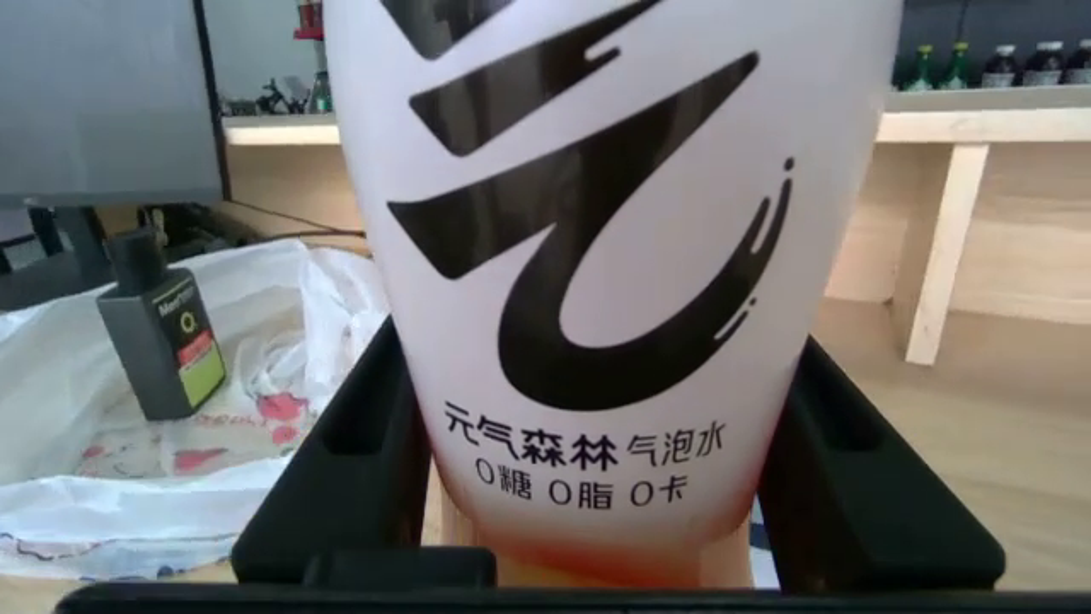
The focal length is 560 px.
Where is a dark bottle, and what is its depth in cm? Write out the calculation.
Pixel: (149, 307)
Endpoints: (122, 234), (193, 411)
Size in the image = √((193 - 122)² + (411 - 234)²) = 191 px
Actual size ≈ 13.4 cm
Distance = focal length · actual size / size in the image = 560 · 13.4 / 191 = 39.3 cm
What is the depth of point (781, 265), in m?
0.067
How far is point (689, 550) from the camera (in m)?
0.089
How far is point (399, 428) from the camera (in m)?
0.087
